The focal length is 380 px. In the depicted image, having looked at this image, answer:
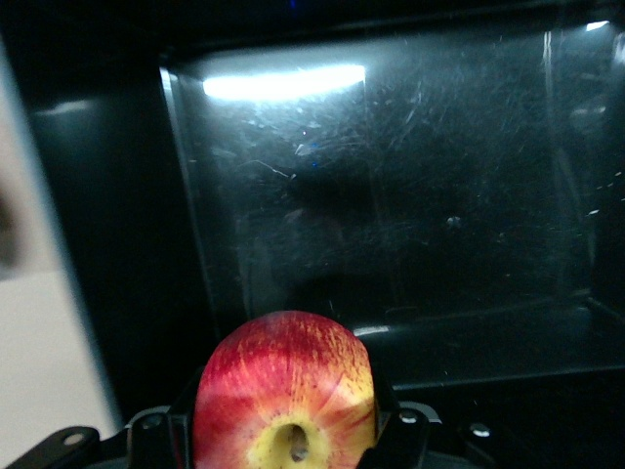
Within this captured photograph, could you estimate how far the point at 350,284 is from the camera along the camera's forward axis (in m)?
0.232

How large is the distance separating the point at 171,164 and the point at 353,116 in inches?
4.00

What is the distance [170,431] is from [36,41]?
0.422 feet

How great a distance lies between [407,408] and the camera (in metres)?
0.119

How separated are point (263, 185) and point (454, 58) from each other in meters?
0.122

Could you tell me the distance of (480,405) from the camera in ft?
0.771

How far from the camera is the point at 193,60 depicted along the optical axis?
19.7cm

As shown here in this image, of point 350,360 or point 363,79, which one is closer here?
point 350,360

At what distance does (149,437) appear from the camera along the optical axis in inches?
4.12

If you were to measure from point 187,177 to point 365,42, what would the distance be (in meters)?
0.121

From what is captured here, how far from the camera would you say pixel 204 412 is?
0.123 m

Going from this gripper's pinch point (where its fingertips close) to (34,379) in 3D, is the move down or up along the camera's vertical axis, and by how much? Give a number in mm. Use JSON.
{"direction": "down", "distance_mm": 33}

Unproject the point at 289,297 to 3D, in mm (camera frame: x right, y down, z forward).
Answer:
(-16, 36, 234)

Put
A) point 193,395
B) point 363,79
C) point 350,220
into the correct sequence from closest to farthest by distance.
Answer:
point 193,395 → point 363,79 → point 350,220

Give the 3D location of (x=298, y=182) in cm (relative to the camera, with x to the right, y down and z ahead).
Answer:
(-1.0, -3.2, 21.5)

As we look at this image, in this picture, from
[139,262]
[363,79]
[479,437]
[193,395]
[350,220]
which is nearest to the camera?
[479,437]

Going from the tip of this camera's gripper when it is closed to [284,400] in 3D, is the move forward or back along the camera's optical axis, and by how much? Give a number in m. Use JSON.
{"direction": "back", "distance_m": 0.043}

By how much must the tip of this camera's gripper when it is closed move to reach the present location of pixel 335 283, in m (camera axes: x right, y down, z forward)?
(0.022, -0.035, 0.067)

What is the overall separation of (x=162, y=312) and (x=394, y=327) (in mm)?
138

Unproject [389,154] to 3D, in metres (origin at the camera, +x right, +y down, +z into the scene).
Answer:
(0.041, -0.047, 0.211)

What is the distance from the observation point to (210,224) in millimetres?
222

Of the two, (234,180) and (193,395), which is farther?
(234,180)

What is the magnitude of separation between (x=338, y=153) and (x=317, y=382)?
12.8 cm

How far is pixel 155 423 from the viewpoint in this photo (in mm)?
111

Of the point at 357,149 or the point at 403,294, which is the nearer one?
the point at 357,149

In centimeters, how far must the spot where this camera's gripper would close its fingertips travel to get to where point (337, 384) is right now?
4.5

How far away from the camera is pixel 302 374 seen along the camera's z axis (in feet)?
0.411
